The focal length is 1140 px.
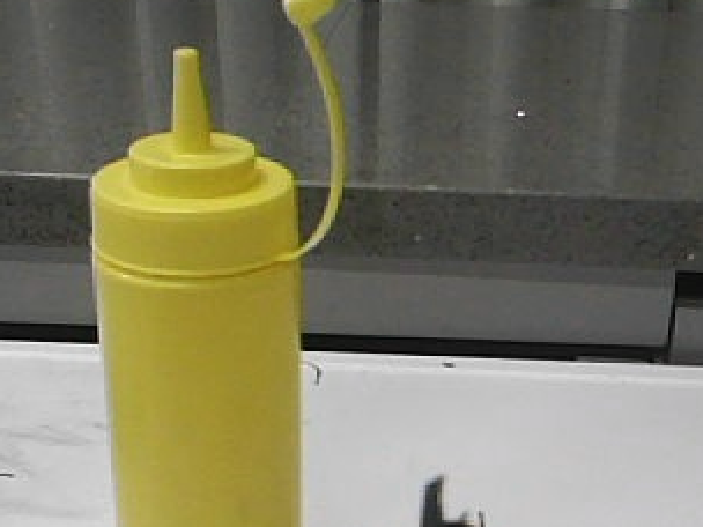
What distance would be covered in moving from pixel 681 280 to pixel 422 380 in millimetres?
144

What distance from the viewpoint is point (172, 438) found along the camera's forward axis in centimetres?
34.6

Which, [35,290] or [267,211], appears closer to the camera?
[267,211]

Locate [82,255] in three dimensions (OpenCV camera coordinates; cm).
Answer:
(-14.0, -0.4, 59.8)

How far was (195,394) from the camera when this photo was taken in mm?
339

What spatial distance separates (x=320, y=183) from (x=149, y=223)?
25.5 cm

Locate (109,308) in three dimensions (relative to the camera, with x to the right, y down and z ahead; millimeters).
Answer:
(-71, 13, 338)

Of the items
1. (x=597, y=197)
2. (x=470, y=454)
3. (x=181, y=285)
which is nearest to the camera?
(x=181, y=285)

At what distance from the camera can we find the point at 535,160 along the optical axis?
0.617 metres

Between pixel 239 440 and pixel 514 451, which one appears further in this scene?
pixel 514 451

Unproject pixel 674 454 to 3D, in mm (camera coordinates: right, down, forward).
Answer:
(146, 86, 508)

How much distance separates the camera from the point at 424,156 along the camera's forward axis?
0.619m

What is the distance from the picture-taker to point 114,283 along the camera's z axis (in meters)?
0.332

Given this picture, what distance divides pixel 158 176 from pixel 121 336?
4.9 cm

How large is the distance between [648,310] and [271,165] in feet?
0.974

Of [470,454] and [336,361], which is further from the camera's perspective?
[336,361]

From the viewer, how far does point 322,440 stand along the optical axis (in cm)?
52.1

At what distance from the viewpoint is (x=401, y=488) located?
483 millimetres

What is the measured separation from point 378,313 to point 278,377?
0.836 ft

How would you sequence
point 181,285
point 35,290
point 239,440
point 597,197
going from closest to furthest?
point 181,285, point 239,440, point 597,197, point 35,290

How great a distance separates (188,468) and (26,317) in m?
0.297

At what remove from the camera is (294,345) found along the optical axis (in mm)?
357

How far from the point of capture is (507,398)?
1.823 ft
